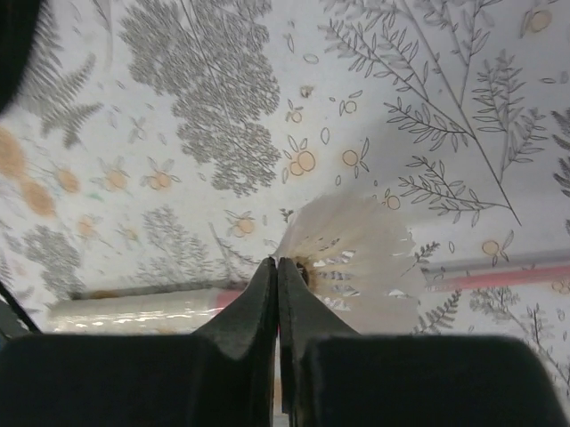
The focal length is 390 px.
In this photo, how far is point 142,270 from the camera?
0.289 metres

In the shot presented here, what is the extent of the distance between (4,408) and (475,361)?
0.038 metres

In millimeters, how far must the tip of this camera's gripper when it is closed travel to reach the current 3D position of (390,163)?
89

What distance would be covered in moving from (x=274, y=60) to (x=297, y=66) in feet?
0.039

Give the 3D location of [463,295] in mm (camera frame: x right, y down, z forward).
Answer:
(103, 47, 221)

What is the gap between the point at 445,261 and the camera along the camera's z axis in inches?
8.44

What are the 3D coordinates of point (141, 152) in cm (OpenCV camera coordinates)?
(-9.1, -3.8, 24.2)

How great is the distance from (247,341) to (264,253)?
6.96 inches

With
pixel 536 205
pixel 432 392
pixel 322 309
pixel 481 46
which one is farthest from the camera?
pixel 536 205

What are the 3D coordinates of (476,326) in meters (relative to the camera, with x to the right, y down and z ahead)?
(0.113, 0.067, 0.227)

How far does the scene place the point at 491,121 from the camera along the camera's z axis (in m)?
0.178

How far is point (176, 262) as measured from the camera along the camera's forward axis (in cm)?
27.5

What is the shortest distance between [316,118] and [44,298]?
30.3 cm

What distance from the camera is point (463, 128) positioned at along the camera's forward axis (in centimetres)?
18.3

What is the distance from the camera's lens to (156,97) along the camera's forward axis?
8.71 inches

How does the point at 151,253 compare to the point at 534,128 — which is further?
the point at 151,253

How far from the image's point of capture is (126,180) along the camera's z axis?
10.03 inches

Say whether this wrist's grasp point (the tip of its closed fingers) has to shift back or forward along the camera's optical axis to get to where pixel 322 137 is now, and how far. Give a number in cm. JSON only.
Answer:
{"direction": "forward", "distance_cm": 5.5}

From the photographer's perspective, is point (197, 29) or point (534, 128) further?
point (197, 29)

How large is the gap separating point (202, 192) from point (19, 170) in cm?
15.1

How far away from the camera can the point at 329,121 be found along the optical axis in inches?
7.84

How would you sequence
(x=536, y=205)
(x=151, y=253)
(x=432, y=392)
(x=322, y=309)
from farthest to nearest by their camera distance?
1. (x=151, y=253)
2. (x=536, y=205)
3. (x=322, y=309)
4. (x=432, y=392)

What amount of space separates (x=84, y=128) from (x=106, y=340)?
25.1 centimetres

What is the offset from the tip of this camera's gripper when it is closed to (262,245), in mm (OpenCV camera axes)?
(-12, 1, 97)

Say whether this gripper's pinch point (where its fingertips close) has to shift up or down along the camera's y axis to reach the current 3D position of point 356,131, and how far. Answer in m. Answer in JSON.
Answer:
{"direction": "up", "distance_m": 0.062}

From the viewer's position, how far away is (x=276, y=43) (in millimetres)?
190

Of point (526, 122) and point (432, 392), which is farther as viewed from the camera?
point (526, 122)
